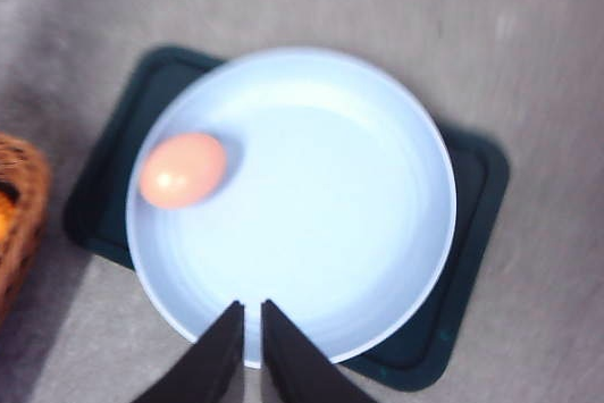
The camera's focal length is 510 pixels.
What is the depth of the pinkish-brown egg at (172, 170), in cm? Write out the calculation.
Real span: about 5.3 cm
Edge pixels: (141, 170), (224, 170)
Span in the image = 224 - 141 = 83 px
Distance from the camera = focal length * real span / span in the image = 510 * 5.3 / 83 = 32.6 cm
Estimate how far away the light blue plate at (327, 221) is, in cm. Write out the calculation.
Real span: about 19.8 cm
Edge pixels: (126, 215), (454, 197)
Span in the image = sqrt((454 - 126)^2 + (215 - 197)^2) = 328 px
Distance from the camera = focal length * real span / span in the image = 510 * 19.8 / 328 = 30.8 cm
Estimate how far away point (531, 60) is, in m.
0.341
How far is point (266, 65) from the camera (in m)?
0.342
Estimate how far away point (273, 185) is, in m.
0.339
